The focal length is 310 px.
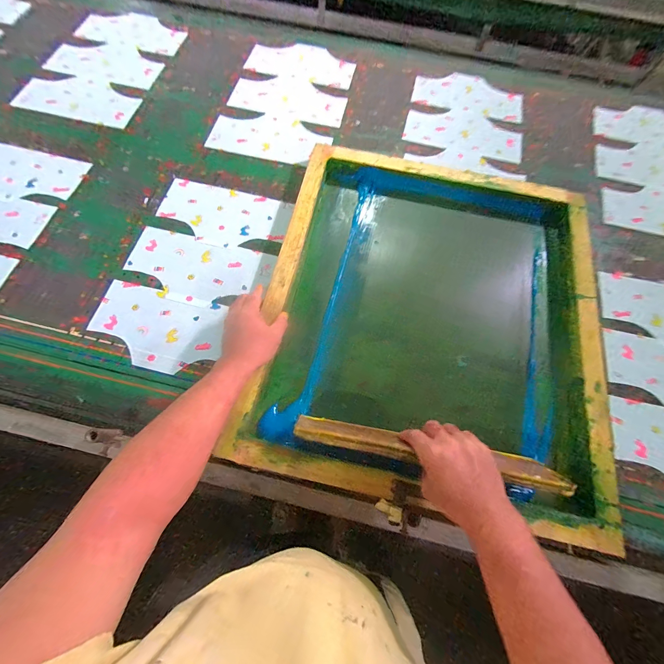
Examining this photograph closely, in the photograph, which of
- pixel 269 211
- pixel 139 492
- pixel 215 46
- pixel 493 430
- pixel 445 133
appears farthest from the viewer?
pixel 215 46

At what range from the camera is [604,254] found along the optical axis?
2.354 feet

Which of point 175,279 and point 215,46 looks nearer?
point 175,279

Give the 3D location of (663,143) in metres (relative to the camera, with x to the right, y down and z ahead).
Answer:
(0.902, -0.513, 0.847)

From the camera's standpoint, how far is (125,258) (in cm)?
67.9

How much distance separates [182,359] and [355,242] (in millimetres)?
437

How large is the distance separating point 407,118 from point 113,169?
0.78 m

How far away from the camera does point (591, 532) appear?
469mm

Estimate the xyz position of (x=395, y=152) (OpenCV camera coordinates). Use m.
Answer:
(0.171, -0.482, 0.834)

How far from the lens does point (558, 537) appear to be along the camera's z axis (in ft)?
1.53

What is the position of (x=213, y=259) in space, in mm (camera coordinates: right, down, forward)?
(-258, -158, 678)

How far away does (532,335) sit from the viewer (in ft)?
2.06

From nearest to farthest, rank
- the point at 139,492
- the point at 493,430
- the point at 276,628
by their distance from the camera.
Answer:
the point at 276,628, the point at 139,492, the point at 493,430

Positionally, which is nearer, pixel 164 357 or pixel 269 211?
pixel 164 357

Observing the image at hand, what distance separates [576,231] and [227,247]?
769 millimetres

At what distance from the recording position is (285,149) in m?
0.82

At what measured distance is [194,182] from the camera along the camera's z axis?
768 mm

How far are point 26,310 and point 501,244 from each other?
1.08m

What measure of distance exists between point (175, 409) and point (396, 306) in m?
0.44

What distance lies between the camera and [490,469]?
1.320ft

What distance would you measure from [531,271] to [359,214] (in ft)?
1.33

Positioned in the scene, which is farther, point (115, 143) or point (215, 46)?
point (215, 46)

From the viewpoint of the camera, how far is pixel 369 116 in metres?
0.87
